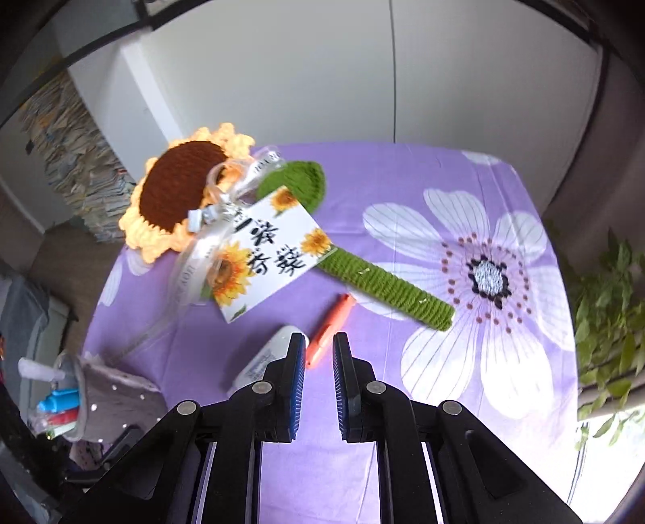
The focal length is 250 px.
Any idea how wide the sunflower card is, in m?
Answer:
0.106
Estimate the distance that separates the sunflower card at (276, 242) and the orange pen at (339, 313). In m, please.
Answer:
0.080
